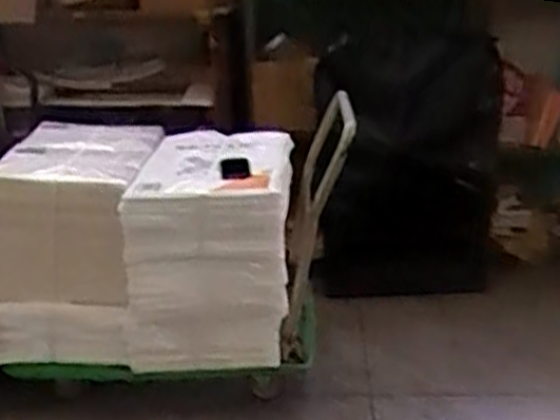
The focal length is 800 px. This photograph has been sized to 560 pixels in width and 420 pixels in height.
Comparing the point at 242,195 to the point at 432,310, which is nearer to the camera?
the point at 242,195

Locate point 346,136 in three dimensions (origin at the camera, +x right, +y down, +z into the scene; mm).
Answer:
(141, -156, 1696)

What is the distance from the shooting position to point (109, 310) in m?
1.796

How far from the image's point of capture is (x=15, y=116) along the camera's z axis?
6.997ft

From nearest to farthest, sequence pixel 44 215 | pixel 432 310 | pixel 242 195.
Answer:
pixel 242 195, pixel 44 215, pixel 432 310

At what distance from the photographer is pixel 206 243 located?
161.2cm

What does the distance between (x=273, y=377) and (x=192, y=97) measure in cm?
78.8

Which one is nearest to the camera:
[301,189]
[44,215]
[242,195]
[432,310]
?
[242,195]

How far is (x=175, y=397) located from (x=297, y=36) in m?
0.937

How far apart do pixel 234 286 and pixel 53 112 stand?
29.71 inches

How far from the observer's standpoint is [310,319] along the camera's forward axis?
218.0 centimetres

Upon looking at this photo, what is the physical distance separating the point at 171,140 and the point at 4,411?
76.1 centimetres

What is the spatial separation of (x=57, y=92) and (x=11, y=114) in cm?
15.7

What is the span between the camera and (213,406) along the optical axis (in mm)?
1926

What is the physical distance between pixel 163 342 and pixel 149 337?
0.122 feet

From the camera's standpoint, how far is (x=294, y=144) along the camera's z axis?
6.498 ft

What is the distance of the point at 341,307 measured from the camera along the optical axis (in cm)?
235.3

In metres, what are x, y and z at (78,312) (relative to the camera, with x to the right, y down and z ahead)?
(-0.455, 0.232, 1.826)

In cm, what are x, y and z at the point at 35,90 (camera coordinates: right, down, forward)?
(-62.8, -30.8, 208.0)

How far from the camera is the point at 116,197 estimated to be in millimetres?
1659

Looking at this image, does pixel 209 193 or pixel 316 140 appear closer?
pixel 209 193

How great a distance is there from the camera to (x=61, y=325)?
1.856 m

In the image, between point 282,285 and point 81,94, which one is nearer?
point 282,285
